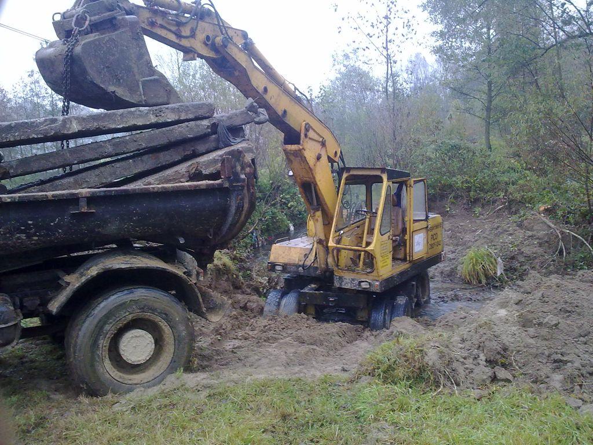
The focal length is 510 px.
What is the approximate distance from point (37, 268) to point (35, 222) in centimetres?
83

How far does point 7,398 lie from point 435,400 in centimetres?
377

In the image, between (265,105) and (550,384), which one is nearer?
(550,384)

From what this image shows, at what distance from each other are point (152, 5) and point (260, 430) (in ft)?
15.7

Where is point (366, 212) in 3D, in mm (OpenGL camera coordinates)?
(1042, 143, -7621)

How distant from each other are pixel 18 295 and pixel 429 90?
21.4 m

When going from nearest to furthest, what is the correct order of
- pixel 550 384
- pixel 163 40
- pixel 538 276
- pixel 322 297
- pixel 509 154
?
pixel 550 384, pixel 163 40, pixel 322 297, pixel 538 276, pixel 509 154

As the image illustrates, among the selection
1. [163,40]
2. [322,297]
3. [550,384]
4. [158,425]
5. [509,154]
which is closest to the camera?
[158,425]

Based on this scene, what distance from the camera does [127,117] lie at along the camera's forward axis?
15.8ft

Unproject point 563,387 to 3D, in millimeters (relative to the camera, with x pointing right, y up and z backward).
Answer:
(2407, -1484, -4598)

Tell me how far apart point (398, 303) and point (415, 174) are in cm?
1099

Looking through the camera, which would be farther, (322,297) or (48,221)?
(322,297)

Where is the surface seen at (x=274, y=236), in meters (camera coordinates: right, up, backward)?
(-0.60, -0.38, -13.74)

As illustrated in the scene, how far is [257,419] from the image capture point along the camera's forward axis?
157 inches

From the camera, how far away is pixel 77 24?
4.91 meters

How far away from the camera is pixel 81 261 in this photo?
202 inches

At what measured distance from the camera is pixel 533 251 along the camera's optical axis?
36.1 feet

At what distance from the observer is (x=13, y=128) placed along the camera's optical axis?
168 inches

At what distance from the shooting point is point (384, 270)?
23.2 feet

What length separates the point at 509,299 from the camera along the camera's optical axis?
7469mm

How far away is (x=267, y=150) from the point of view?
1502cm

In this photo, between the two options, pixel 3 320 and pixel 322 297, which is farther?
pixel 322 297

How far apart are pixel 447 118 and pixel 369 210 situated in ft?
50.2
